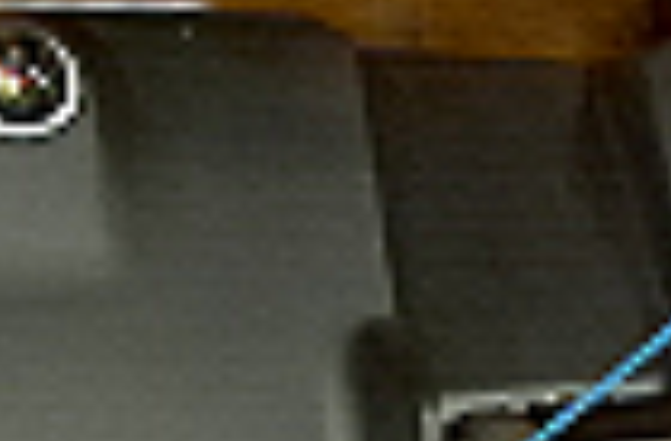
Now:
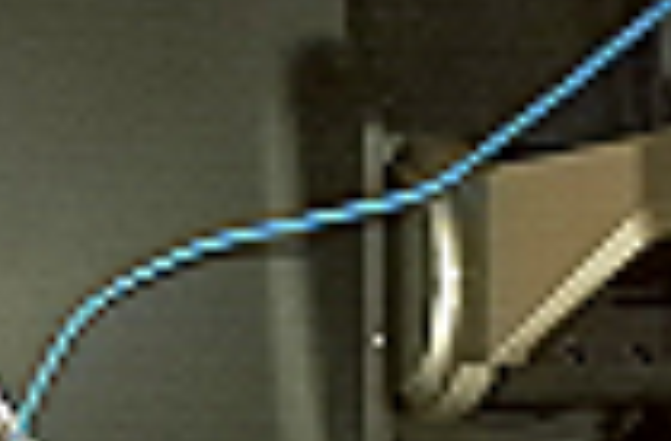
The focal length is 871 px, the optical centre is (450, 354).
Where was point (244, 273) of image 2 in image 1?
out of view
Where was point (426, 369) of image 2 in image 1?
out of view
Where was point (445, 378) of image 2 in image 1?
out of view
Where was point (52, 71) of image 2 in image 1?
[128, 390]
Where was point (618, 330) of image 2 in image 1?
out of view
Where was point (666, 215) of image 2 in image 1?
out of view
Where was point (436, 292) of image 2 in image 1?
out of view
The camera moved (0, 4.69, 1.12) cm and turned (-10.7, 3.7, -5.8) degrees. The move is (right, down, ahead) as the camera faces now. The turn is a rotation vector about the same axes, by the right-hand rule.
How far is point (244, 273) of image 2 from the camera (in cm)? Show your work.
In image 1: out of view, so can't triangulate
Depth ≈ 37.9 cm
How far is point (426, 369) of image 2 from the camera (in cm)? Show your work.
In image 1: out of view, so can't triangulate
Depth ≈ 35.1 cm
